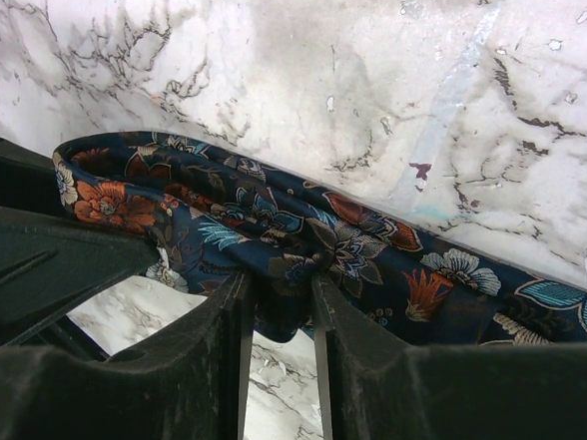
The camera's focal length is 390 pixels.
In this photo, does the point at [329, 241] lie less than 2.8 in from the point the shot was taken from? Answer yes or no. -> No.
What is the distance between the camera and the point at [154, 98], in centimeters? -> ~18.2 cm.
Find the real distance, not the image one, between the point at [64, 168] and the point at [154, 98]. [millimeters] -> ~56 mm.
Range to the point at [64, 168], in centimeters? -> ~14.5 cm.
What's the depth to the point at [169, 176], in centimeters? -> ~16.8 cm.
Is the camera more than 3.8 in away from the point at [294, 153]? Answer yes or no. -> Yes.
